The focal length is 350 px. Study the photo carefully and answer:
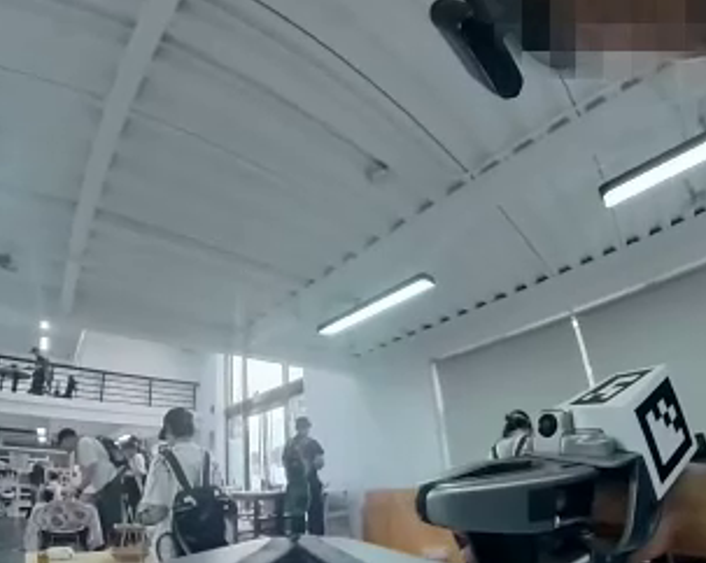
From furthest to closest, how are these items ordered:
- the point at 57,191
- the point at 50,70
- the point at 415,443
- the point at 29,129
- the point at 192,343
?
the point at 415,443 > the point at 192,343 > the point at 57,191 > the point at 29,129 > the point at 50,70

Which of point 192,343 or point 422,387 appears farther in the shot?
point 422,387

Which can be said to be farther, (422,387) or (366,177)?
(422,387)

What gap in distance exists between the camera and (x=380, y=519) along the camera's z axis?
3.698 metres

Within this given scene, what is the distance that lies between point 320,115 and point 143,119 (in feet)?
2.756

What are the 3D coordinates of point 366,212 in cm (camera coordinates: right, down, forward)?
(9.5, -45.1, 235.1)

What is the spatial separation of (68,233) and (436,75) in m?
2.362

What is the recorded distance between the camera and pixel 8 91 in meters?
1.066

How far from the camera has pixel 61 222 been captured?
1.816 metres

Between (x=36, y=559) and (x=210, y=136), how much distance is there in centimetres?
258.0

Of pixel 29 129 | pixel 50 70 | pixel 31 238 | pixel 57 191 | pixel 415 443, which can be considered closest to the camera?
pixel 50 70

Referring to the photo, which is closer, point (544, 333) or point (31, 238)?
point (31, 238)

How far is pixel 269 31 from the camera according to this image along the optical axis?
50.47 inches

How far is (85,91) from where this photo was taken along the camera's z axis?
48.73 inches

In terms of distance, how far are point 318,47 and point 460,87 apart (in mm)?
686

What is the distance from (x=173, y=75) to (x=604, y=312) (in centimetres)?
384.8

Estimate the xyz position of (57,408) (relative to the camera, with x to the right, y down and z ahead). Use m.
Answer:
(-5.127, 2.045, 4.457)

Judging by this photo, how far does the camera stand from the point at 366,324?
4.002 meters

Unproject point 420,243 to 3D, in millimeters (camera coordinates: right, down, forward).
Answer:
(505, -291, 2697)

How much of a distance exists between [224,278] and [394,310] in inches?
71.98

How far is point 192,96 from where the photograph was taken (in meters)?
1.436

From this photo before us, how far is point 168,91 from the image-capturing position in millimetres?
1384

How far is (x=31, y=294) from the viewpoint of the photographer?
7.289 ft
